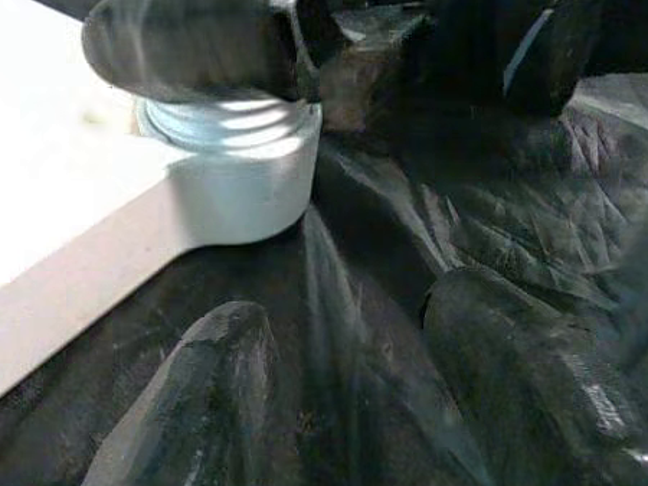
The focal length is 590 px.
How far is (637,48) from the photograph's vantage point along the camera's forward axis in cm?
10.0

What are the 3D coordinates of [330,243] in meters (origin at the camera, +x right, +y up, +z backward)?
(0.002, 0.000, -0.155)

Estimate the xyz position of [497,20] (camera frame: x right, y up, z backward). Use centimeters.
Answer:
(2.8, 3.6, -9.6)

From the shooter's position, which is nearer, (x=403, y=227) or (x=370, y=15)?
(x=370, y=15)

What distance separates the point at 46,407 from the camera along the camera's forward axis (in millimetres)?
113

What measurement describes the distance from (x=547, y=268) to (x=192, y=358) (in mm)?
110

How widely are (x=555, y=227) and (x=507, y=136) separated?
0.120 ft

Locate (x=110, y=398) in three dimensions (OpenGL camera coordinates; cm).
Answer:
(-4.3, -3.1, -11.5)

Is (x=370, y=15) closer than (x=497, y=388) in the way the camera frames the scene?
No

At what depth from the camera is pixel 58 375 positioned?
0.389 feet

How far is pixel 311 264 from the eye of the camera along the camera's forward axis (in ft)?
0.486

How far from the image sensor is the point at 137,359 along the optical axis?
12.3 cm

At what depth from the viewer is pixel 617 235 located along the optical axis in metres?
0.163

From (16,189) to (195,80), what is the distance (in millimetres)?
47

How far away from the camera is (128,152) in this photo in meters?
0.132

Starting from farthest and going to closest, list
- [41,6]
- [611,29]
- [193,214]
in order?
1. [41,6]
2. [193,214]
3. [611,29]

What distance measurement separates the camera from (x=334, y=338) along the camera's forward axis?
0.132 metres

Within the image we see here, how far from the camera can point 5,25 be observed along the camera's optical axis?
178 mm

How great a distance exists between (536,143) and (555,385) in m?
0.132

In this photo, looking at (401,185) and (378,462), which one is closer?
(378,462)

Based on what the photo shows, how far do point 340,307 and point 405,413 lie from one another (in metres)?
0.030

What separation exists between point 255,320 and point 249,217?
0.056 meters

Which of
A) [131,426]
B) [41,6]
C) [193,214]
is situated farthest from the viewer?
[41,6]
